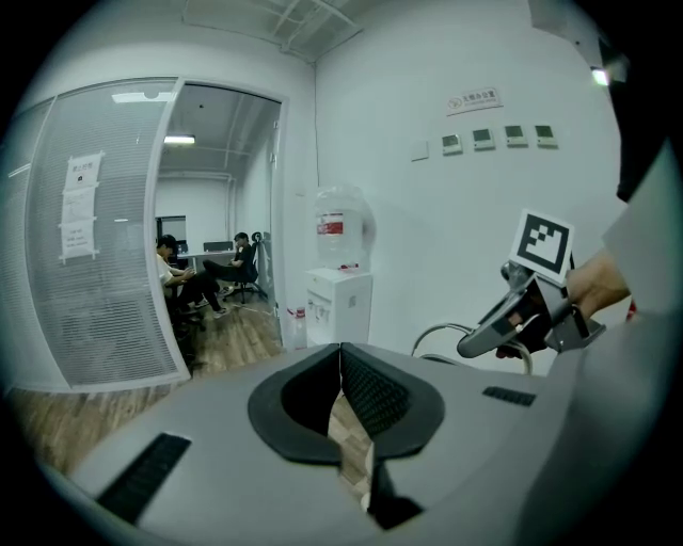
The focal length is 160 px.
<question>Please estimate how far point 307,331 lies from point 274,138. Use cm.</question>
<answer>Roughly 156 cm.</answer>
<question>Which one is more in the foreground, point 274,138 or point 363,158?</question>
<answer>I'd say point 363,158.</answer>
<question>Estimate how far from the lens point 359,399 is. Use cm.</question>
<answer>That's 8 cm.</answer>
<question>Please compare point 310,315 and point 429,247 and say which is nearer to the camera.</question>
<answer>Point 429,247 is in front.</answer>
